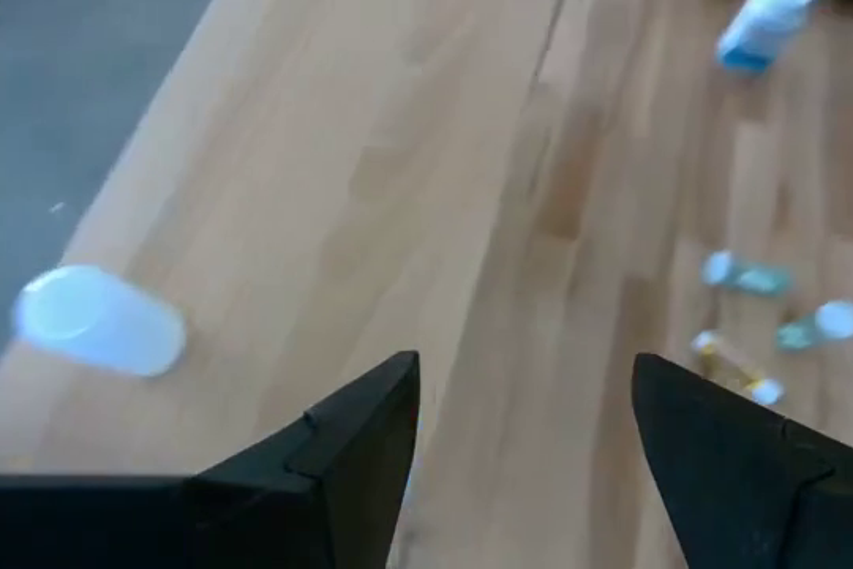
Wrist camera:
**Forward distance along the gripper's axis, fingertips to the white bottle near (101,321)? [mm]**
68 millimetres

**gripper has to go right for the white bottle near (101,321)?**
nope

